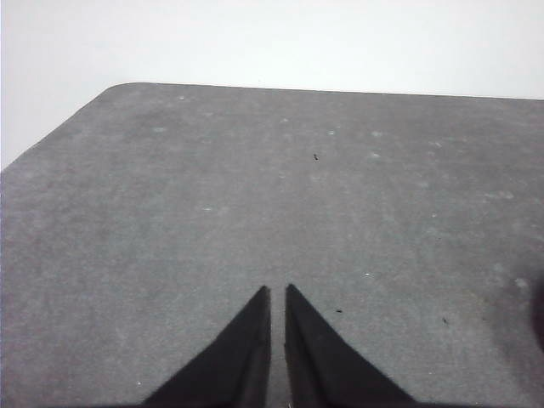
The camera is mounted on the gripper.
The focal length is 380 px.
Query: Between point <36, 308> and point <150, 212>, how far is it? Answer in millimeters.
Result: Around 126 mm
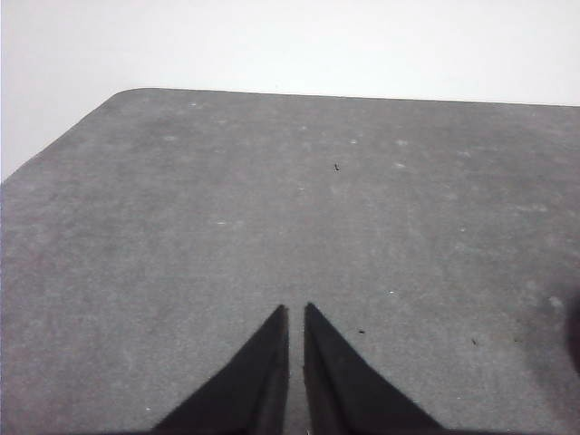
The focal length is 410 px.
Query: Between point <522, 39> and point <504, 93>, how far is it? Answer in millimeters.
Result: Around 87 mm
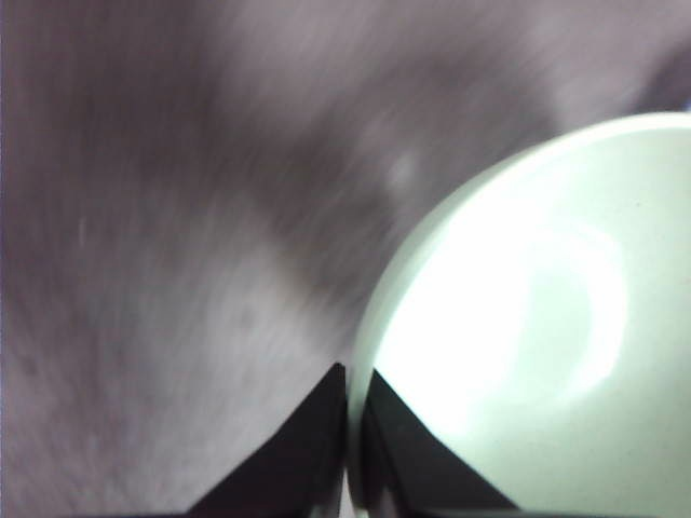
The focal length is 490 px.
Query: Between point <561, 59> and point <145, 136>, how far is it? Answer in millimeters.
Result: Around 176 mm
